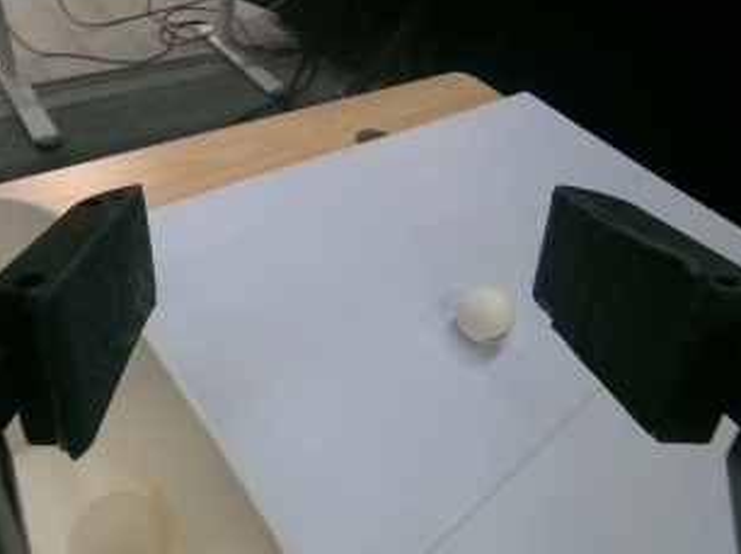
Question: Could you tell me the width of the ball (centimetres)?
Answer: roughly 4cm

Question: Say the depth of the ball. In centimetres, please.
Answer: roughly 35cm

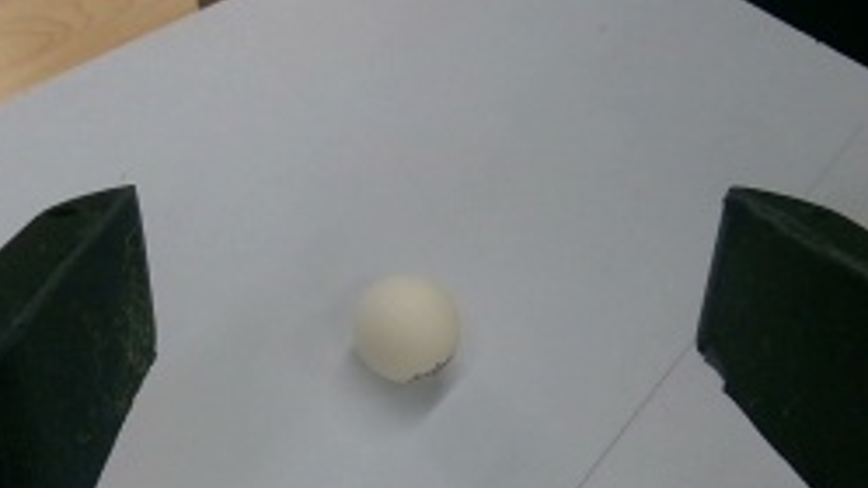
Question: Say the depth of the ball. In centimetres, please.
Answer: roughly 27cm

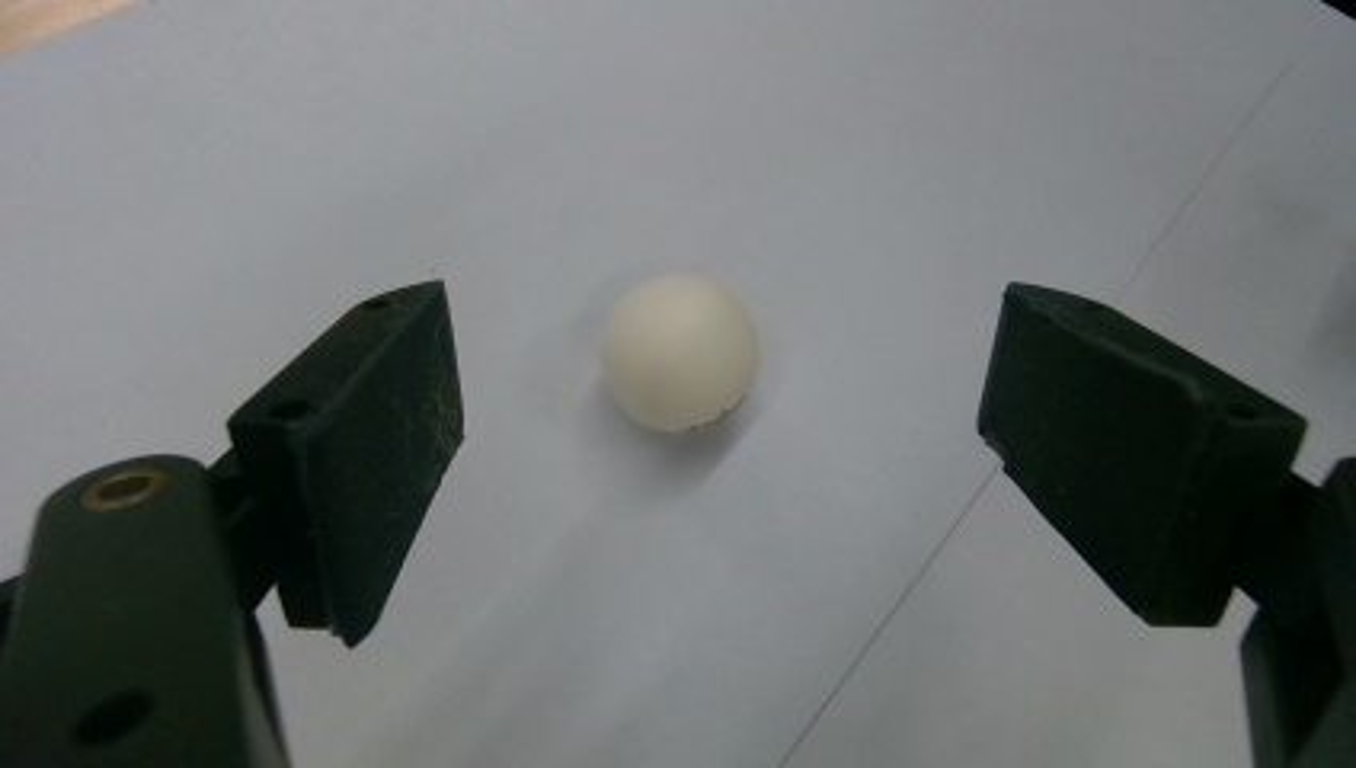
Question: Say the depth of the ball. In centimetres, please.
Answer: roughly 16cm

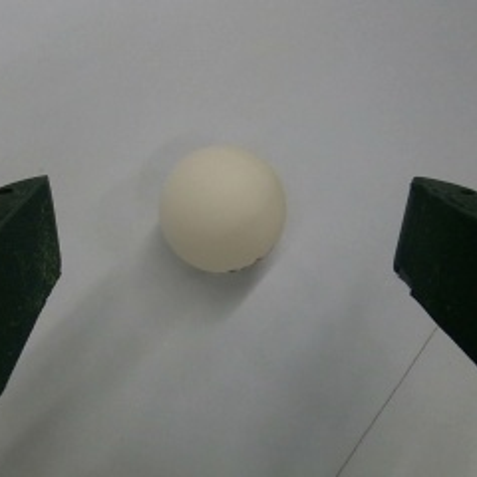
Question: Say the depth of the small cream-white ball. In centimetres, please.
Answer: roughly 12cm

